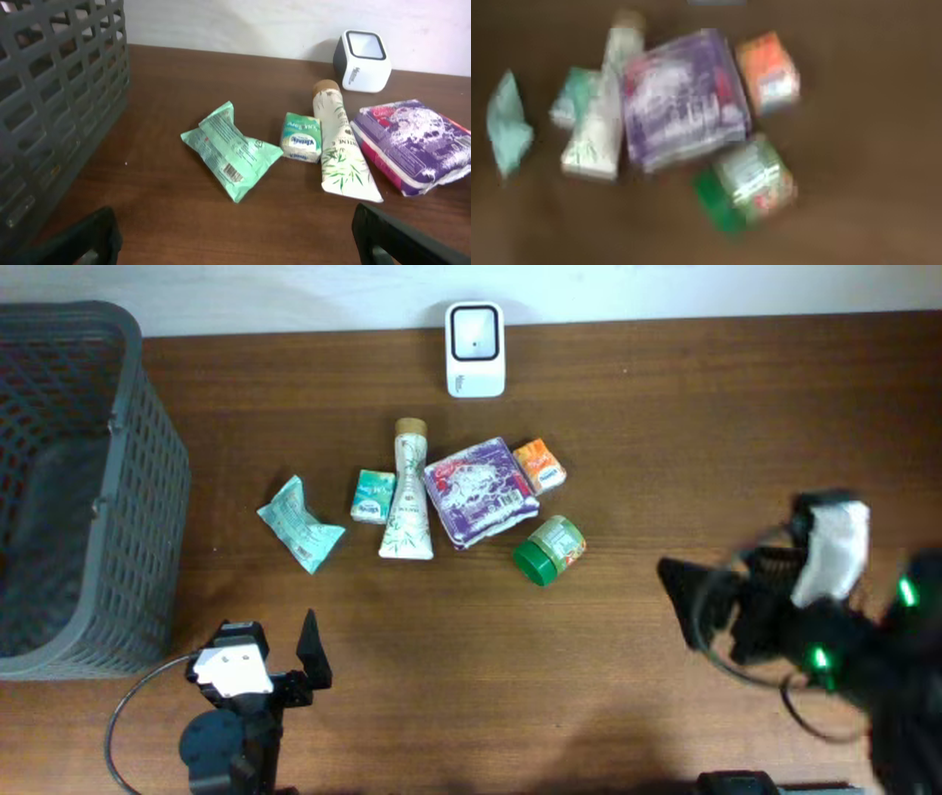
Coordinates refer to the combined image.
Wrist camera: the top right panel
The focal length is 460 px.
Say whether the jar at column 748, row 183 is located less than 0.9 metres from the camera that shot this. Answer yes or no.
Yes
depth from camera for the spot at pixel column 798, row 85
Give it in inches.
~20.2 inches
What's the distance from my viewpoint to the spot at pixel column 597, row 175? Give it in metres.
~0.560 metres
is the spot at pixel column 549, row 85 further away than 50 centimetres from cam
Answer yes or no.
Yes
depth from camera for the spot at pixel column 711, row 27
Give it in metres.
~0.612 metres
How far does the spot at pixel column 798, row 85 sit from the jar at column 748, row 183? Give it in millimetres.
~145 millimetres
